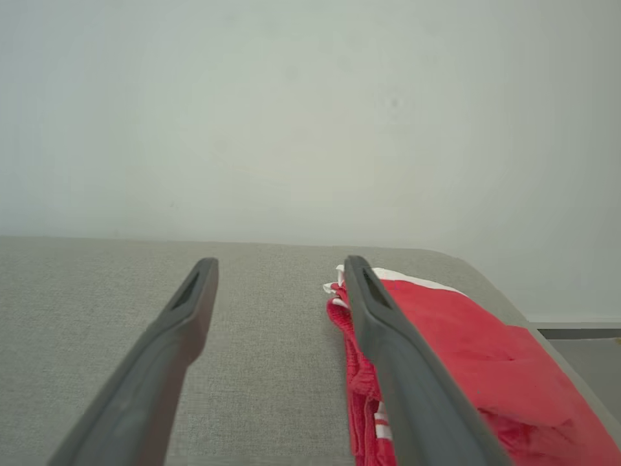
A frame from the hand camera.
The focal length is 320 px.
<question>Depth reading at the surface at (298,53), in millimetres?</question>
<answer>Around 511 millimetres.</answer>
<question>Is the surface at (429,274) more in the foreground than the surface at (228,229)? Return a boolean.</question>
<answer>True</answer>
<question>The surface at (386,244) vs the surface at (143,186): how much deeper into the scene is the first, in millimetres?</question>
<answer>Close to 91 millimetres.</answer>
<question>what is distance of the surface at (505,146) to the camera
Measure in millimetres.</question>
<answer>Roughly 601 millimetres.</answer>
